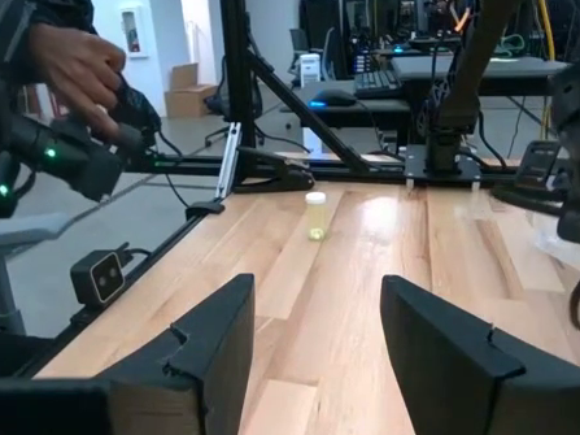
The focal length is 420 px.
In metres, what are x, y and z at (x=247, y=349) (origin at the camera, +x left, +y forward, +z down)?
(0.009, 0.090, 0.029)

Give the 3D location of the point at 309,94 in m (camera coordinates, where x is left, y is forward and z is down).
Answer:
(-0.061, 1.322, -0.387)

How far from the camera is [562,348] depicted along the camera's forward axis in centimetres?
36.3

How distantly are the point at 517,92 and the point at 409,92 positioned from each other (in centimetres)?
28.9

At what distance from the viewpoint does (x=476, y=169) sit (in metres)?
0.74

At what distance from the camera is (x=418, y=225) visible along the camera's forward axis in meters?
0.60

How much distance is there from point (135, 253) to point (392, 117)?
2.741ft

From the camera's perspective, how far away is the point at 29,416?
34mm

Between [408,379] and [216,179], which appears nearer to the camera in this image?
[408,379]

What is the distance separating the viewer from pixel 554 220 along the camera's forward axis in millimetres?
496

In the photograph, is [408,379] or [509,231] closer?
[408,379]

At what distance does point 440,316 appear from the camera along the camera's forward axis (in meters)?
0.08

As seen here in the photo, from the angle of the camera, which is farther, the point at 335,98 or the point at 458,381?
the point at 335,98

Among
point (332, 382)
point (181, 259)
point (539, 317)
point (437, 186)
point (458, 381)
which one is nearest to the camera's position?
point (458, 381)

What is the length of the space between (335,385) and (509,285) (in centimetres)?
24.1

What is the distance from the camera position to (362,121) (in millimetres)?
1148

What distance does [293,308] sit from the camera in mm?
431

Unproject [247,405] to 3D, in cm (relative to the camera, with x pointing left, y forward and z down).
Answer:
(3.3, 32.0, 14.4)

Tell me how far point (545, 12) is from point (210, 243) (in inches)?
52.23

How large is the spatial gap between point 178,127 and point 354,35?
7.092 ft

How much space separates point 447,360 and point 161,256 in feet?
1.68

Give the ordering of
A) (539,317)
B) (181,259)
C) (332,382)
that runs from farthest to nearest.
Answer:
(181,259), (539,317), (332,382)

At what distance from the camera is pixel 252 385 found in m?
0.34
